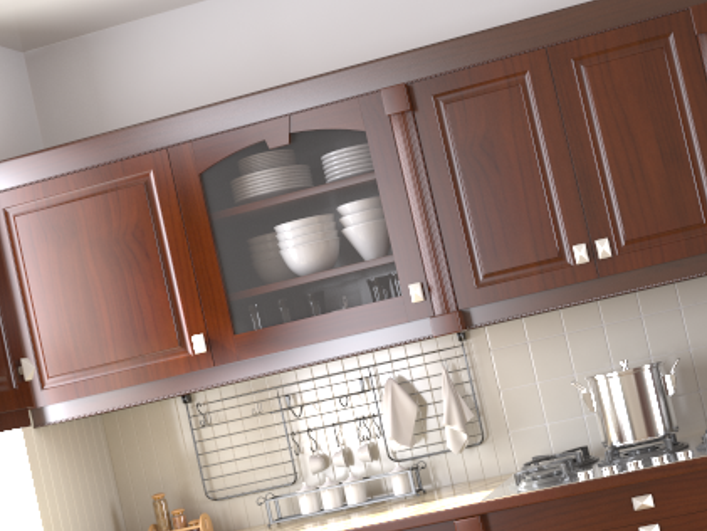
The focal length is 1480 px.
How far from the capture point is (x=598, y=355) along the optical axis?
14.3 feet

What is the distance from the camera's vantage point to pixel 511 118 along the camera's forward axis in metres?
3.96

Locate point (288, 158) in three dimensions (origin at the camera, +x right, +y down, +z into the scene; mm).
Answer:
(-179, -295, 4131)

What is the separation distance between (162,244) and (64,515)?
862mm

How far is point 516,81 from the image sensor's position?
3.96m

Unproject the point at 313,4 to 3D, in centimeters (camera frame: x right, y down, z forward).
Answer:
(-12, -80, 460)

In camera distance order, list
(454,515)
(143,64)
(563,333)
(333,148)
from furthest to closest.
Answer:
1. (143,64)
2. (563,333)
3. (333,148)
4. (454,515)

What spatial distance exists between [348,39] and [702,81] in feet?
3.96

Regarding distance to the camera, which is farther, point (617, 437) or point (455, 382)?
point (455, 382)

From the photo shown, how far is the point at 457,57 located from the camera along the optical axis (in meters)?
4.01

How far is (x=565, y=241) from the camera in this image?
3.92 m

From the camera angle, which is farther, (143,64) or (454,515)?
(143,64)

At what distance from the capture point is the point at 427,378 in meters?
4.49

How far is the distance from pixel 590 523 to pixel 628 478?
0.55 feet

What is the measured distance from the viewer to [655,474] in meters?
3.69

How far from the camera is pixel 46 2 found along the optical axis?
4356 millimetres

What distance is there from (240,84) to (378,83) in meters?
0.72

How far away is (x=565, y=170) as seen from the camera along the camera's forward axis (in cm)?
391

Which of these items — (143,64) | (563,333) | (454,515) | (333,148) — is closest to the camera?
(454,515)

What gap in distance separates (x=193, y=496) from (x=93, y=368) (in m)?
0.64

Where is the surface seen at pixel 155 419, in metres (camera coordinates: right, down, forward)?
(-0.62, 0.48, 4.73)

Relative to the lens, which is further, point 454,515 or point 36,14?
point 36,14

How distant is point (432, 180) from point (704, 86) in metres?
0.76
